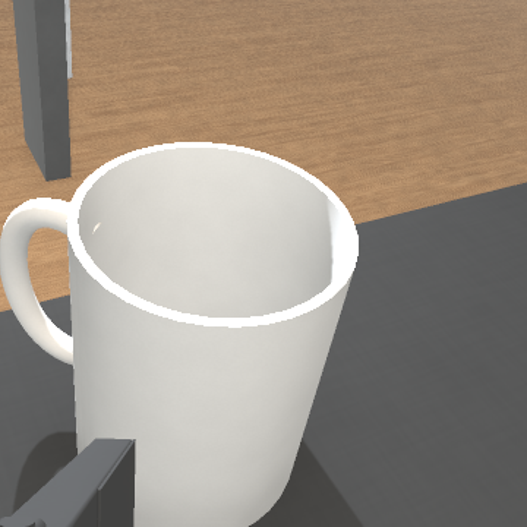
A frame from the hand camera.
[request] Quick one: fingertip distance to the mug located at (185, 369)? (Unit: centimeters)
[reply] The mug located at (185, 369) is 5.8 cm away.
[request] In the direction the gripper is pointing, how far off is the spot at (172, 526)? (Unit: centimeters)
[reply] The spot at (172, 526): 9.4 cm.
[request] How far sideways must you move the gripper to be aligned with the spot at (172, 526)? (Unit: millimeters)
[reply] Around 48 mm to the left.
